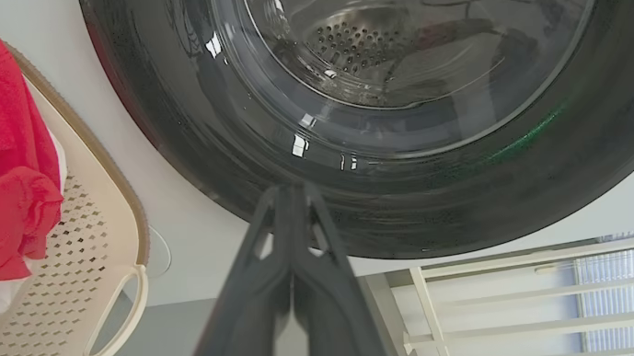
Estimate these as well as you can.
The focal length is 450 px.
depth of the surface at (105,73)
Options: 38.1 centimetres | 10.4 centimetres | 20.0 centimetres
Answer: 38.1 centimetres
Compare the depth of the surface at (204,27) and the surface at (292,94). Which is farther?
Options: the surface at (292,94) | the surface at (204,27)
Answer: the surface at (292,94)
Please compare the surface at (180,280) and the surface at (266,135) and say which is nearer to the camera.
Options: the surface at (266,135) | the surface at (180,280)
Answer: the surface at (266,135)
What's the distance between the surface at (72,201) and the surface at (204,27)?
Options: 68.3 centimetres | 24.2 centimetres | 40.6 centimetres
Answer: 24.2 centimetres
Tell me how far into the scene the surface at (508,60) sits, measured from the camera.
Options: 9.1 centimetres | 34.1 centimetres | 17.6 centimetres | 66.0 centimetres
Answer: 34.1 centimetres
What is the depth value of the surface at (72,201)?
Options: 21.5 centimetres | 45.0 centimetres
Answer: 45.0 centimetres
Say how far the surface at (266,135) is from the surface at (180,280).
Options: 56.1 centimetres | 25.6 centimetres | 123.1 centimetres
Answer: 25.6 centimetres
